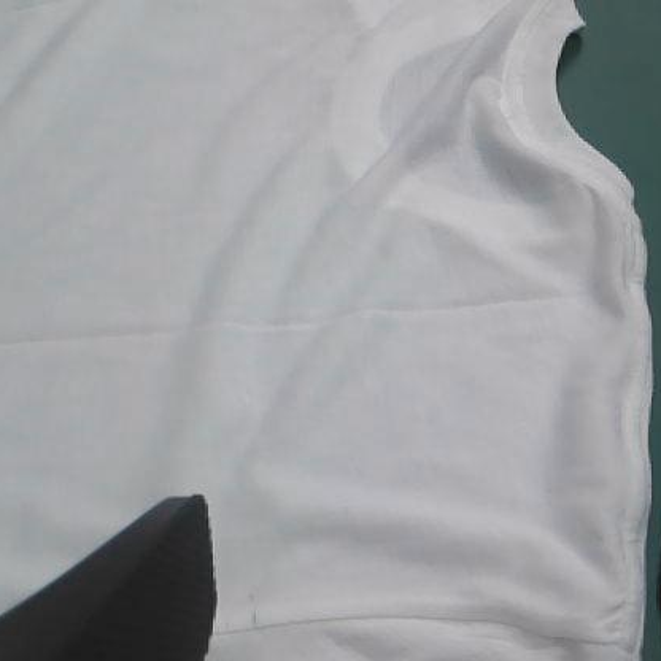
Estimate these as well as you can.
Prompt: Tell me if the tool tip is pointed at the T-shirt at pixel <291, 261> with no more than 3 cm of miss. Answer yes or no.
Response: No

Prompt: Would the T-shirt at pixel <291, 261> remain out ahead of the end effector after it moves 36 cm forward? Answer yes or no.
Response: No

